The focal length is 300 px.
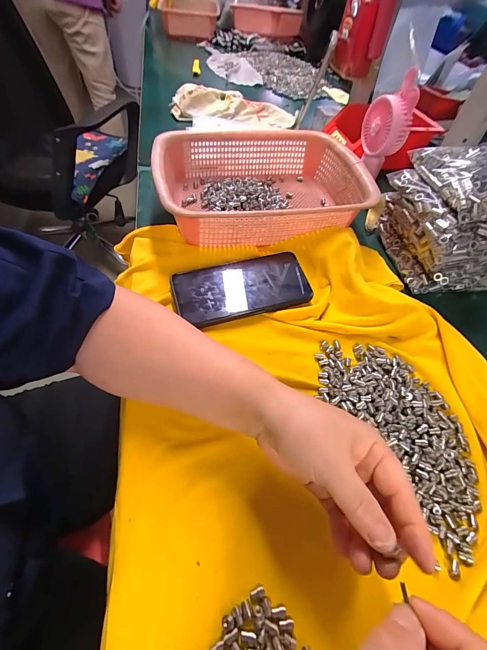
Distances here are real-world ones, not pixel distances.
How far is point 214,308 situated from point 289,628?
27.3 cm

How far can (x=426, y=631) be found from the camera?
0.136 meters

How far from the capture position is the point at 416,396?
0.301 m

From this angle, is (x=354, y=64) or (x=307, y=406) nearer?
(x=307, y=406)

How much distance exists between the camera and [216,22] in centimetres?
112.9

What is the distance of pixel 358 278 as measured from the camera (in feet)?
1.196

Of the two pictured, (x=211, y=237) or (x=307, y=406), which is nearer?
(x=307, y=406)

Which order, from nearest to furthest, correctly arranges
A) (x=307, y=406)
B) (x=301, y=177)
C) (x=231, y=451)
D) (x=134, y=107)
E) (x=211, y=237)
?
(x=307, y=406) < (x=231, y=451) < (x=211, y=237) < (x=301, y=177) < (x=134, y=107)

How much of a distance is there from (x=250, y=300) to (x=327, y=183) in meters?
0.296

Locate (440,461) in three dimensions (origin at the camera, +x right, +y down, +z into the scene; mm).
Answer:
(176, 122, 267)

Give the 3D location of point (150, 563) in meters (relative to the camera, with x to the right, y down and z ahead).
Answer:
(-0.068, 0.174, 0.217)

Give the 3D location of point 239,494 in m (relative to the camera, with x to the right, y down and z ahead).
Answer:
(-0.003, 0.140, 0.247)

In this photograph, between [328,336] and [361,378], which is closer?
[361,378]

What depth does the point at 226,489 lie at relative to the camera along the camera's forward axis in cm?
24.8

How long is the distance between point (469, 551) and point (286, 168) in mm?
549

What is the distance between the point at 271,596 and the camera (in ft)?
0.694

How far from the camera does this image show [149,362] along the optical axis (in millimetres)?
239

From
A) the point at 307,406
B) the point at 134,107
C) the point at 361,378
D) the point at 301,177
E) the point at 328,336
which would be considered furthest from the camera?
the point at 134,107

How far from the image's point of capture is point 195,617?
0.203 m

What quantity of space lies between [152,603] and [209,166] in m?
0.544

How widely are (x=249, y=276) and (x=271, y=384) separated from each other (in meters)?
0.178

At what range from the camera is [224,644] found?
19.4cm

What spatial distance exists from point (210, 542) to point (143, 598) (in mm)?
54
